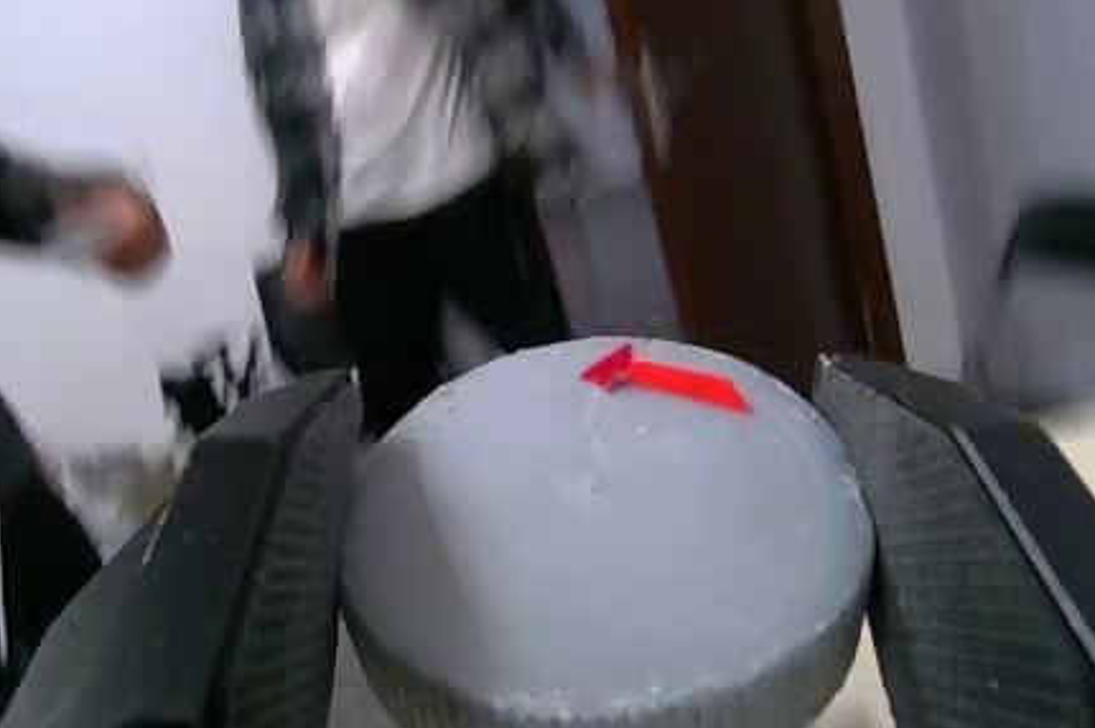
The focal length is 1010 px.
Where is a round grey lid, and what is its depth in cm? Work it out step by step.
Location: (607, 586)
Edges: (347, 568), (869, 568)
Apparent size = 869 - 347 = 522 px
True size ≈ 4.4 cm
Distance = focal length × true size / apparent size = 1010 × 4.4 / 522 = 8.5 cm
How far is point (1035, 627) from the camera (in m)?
0.063
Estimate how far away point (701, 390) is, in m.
0.101
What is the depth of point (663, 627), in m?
0.079
